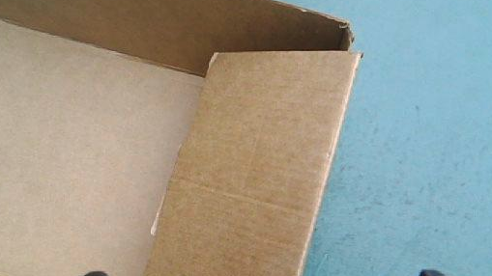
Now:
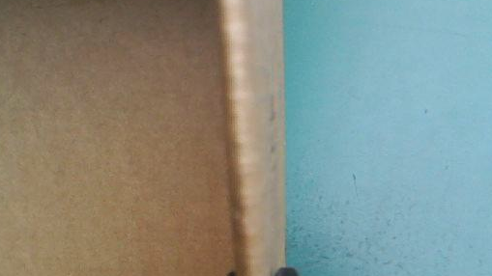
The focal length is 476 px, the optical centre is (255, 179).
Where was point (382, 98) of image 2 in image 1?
[456, 10]
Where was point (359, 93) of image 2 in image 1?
[428, 0]
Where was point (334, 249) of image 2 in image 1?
[391, 194]
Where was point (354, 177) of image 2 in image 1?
[418, 107]
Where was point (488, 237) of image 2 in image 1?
out of view
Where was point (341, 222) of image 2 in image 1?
[400, 162]
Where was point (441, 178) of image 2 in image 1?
out of view
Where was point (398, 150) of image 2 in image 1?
[472, 77]
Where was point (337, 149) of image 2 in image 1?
[399, 70]
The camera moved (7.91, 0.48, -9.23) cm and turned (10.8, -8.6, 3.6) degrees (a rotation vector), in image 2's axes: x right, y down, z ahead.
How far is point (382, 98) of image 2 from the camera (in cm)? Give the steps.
In image 1: (456, 10)
Lens distortion: small
Corrected for the turn = (456, 10) rotated by (-10.8, 8.6, -3.6) degrees = (524, 83)
Disparity in x = 524 - 382 = 142 px
Pixels from centre = 524 - 255 = 269 px
Depth = (focal length * move right - pixels from centre * move ahead) / disparity = (476 * 7.91 - 269 * (-9.23)) / 142 = (3765.16 - (-2482.87)) / 142 = 6248.03 / 142 = 44.0 cm
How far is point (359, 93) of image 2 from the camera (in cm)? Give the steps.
In image 1: (428, 0)
Lens distortion: small
Corrected for the turn = (428, 0) rotated by (-10.8, 8.6, -3.6) degrees = (493, 76)
Disparity in x = 493 - 359 = 134 px
Pixels from centre = 493 - 255 = 238 px
Depth = (focal length * move right - pixels from centre * move ahead) / disparity = (476 * 7.91 - 238 * (-9.23)) / 134 = (3765.16 - (-2196.74)) / 134 = 5961.9 / 134 = 44.5 cm
